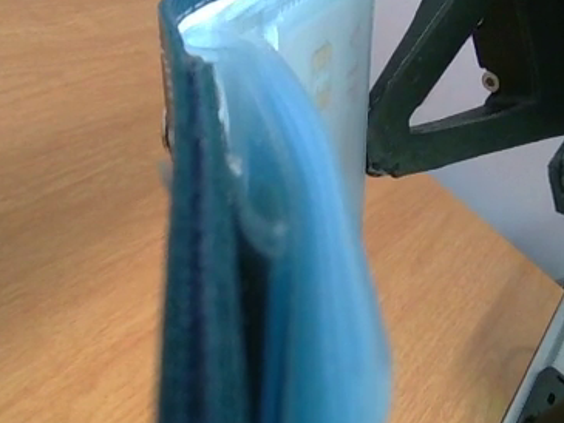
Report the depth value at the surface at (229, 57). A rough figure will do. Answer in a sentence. Relative to the camera, the surface at (229, 57) sits at a depth of 9cm.
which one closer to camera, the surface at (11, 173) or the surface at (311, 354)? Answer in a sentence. When the surface at (11, 173) and the surface at (311, 354) are compared by distance to the camera, the closer is the surface at (311, 354).
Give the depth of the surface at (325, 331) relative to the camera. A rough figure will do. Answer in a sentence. The surface at (325, 331) is at a depth of 8cm.
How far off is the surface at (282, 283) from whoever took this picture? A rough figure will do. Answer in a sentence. The range from the camera to the surface at (282, 283) is 8cm.
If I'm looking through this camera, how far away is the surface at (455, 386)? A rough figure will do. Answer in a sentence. Looking through the camera, the surface at (455, 386) is about 53cm away.
